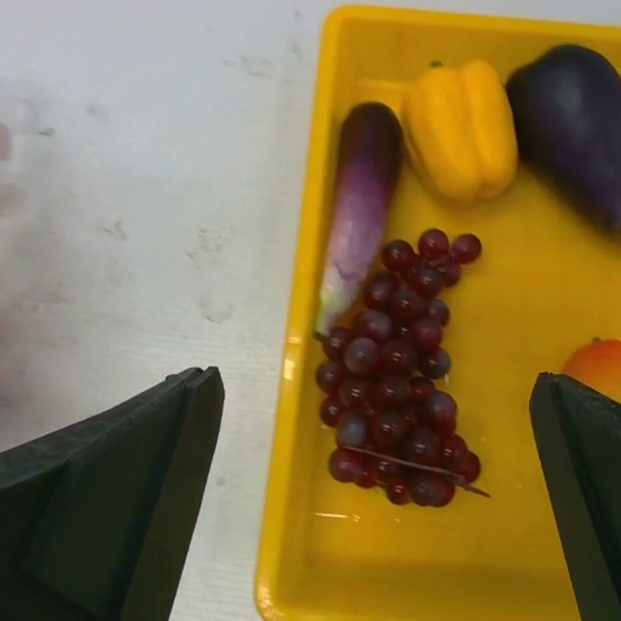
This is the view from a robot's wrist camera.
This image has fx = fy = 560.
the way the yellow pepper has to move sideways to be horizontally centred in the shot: left.
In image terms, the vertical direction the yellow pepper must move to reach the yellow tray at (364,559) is down.
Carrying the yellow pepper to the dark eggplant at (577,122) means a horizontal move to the right in the frame.
